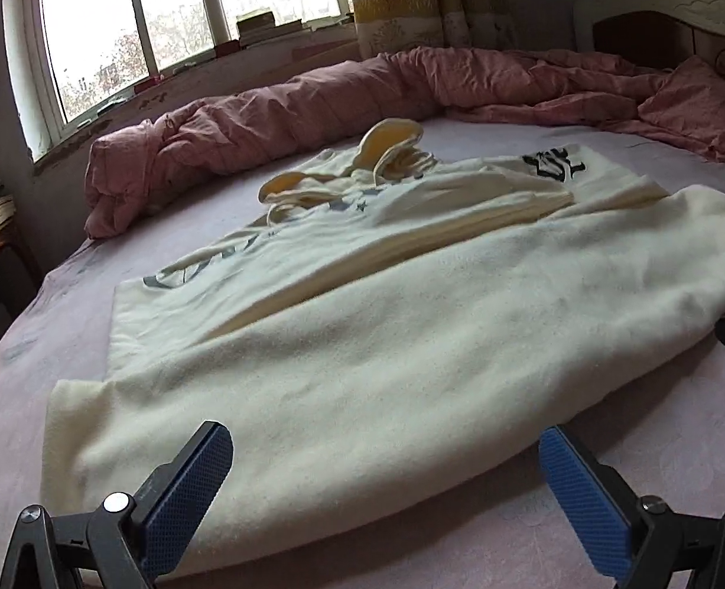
Is pixel [410, 207] in excess of 200 millimetres from the lens? Return a boolean.
=> True
Which is further into the scene, pixel [250, 525] or pixel [455, 137]?
=> Pixel [455, 137].
Give the depth of pixel [676, 446] relative to the camera.
=> 109 millimetres.
Depth-wise, pixel [476, 558] or pixel [328, 436]: which comes first?
=> Pixel [476, 558].
Is the separation between pixel [679, 325] and the camera under 90 millimetres? Return a boolean.
=> False
How distant is pixel [676, 446] from pixel [679, 325]?
=> 83 millimetres.
